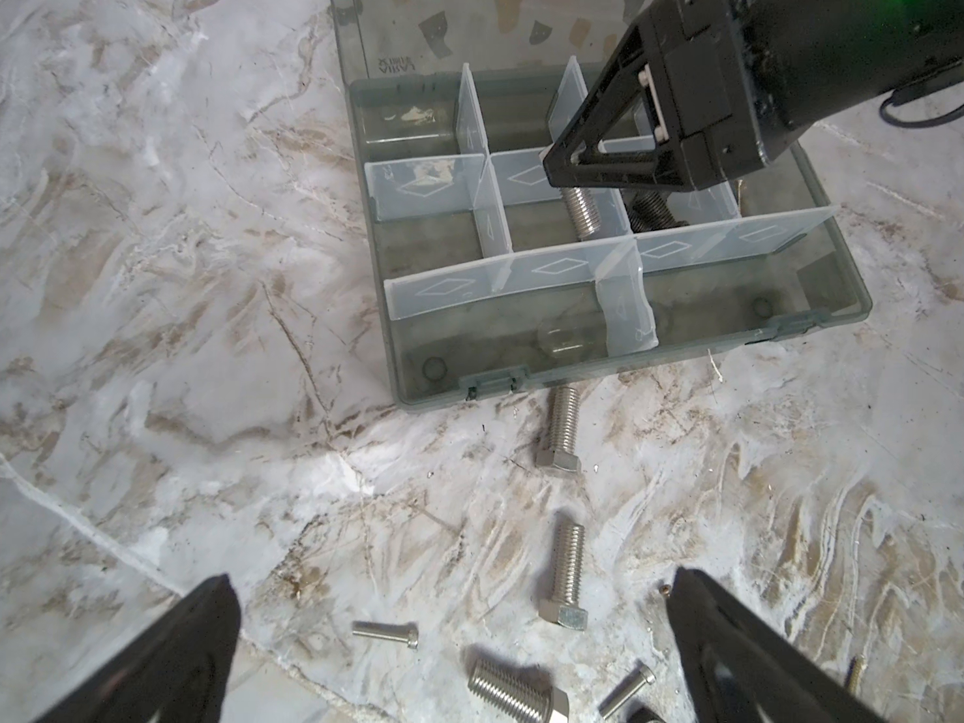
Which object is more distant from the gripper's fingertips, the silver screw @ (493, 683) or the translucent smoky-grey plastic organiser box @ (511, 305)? the translucent smoky-grey plastic organiser box
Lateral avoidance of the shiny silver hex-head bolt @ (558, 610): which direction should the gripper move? left
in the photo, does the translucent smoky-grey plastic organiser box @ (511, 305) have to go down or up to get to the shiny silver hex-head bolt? down
